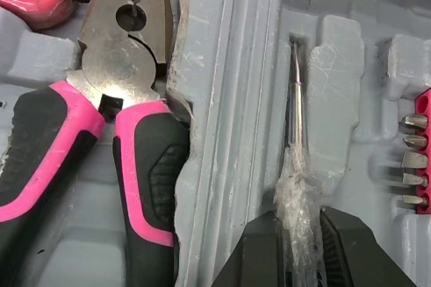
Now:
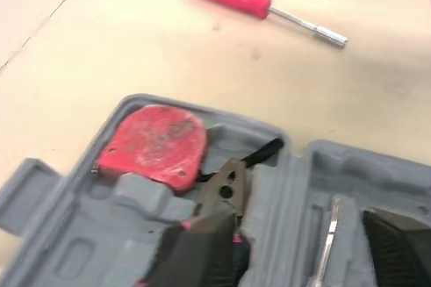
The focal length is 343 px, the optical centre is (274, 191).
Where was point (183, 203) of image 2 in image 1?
[49, 44]
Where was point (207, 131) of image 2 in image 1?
out of view
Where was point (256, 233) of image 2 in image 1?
[196, 92]
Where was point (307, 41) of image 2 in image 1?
out of view
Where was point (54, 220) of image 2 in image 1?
out of view
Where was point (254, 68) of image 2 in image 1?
out of view
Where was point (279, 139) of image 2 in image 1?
out of view
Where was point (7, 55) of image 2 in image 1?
out of view
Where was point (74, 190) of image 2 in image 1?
out of view
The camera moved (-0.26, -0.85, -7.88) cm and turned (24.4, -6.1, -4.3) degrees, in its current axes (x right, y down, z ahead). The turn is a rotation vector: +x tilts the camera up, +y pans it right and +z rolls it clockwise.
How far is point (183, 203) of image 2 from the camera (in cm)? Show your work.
Same point in image 1: (49, 44)
Lens distortion: too large to triangulate
Depth by eye: about 20.4 cm
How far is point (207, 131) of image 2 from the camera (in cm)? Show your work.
Same point in image 1: out of view, so can't triangulate
Depth by eye: about 23.6 cm
